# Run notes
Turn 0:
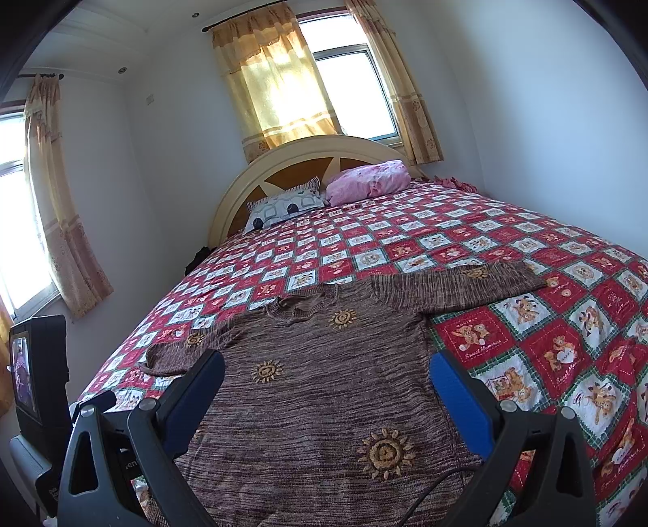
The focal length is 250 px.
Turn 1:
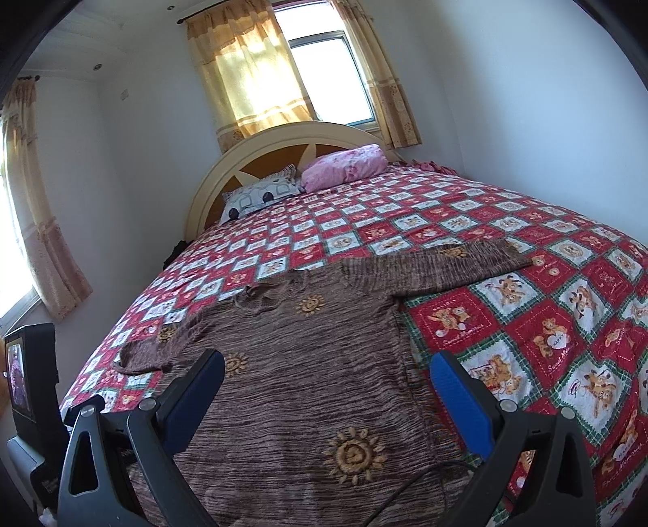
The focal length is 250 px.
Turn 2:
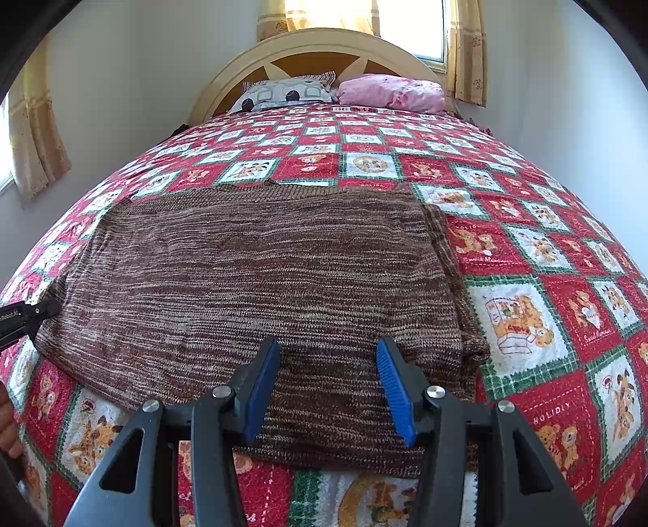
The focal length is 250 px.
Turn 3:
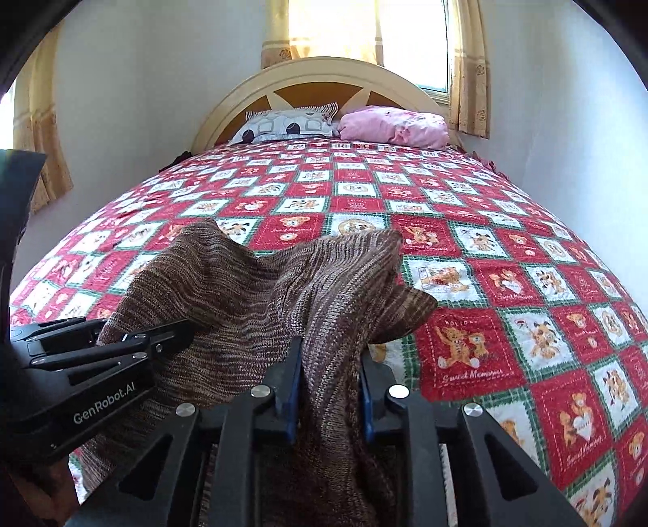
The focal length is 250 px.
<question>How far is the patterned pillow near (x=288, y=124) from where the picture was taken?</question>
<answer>about 45.8 inches</answer>
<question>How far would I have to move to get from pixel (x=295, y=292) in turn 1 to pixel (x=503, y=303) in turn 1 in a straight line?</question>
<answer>about 13.9 inches</answer>
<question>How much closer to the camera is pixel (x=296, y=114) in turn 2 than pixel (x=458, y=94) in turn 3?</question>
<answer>10.9 inches</answer>
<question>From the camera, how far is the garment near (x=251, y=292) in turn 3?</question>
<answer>about 7.0 inches</answer>
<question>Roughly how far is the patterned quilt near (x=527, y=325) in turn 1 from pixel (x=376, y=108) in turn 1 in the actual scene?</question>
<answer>about 77.5 inches</answer>
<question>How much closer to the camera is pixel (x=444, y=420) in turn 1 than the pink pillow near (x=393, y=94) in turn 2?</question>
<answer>30.7 inches</answer>
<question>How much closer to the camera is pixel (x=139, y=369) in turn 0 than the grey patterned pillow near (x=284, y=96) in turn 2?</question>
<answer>24.5 inches</answer>
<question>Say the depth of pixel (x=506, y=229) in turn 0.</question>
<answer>about 21.8 inches</answer>
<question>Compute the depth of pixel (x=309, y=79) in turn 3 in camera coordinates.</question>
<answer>about 47.4 inches</answer>
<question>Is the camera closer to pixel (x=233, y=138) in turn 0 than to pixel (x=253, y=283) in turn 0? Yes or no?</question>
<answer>no</answer>
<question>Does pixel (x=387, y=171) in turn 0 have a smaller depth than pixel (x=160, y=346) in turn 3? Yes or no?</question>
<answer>no</answer>
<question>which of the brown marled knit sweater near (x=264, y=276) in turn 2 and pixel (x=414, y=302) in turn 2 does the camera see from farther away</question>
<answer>the brown marled knit sweater near (x=264, y=276) in turn 2</answer>
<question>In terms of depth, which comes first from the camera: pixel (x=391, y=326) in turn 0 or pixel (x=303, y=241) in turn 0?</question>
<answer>pixel (x=391, y=326) in turn 0</answer>
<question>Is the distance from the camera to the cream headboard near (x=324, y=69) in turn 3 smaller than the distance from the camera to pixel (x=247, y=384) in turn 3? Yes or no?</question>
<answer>no</answer>
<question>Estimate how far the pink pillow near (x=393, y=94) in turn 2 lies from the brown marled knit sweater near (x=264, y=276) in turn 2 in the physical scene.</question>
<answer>about 50.2 inches</answer>
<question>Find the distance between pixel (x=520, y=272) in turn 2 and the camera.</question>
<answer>about 6.6 inches</answer>
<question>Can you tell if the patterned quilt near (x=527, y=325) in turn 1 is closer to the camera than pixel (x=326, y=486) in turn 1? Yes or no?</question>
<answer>no</answer>
